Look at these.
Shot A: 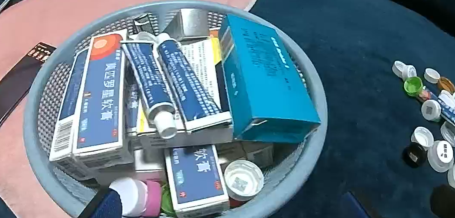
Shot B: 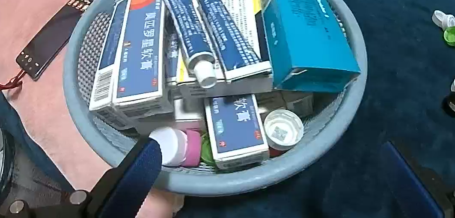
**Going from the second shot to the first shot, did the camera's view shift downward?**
No.

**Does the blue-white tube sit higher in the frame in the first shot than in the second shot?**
No.

